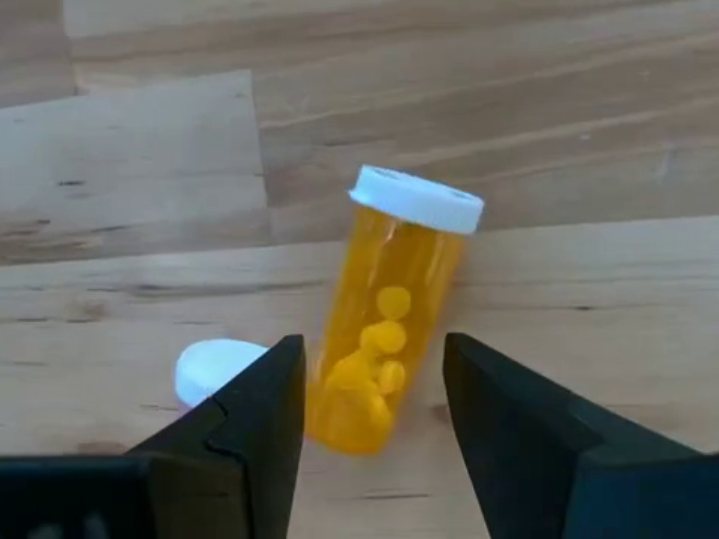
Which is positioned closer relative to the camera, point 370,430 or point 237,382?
point 237,382

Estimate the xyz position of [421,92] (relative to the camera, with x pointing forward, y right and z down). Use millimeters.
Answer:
(113, 14, -41)

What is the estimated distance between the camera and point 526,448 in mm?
71

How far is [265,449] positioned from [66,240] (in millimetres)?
104

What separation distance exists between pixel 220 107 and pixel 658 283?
11.2 centimetres

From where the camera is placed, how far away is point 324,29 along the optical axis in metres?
0.114

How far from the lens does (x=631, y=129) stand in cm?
10.8

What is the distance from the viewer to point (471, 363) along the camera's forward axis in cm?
8.9

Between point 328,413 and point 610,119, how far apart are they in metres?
0.089

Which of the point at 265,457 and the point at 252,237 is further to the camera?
the point at 252,237

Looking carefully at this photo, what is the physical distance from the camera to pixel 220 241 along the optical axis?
0.420 ft

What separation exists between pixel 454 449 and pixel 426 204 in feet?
0.226

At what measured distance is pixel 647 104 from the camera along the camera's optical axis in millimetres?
106

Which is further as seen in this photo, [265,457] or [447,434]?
[447,434]

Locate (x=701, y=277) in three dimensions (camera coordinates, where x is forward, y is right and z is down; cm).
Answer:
(11.1, 7.6, 0.2)

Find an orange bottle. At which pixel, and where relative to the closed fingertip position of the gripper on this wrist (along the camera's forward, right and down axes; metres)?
(382, 337), offset (-0.006, 0.000, -0.004)

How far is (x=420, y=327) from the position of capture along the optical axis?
104 millimetres

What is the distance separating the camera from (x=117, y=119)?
0.127 meters
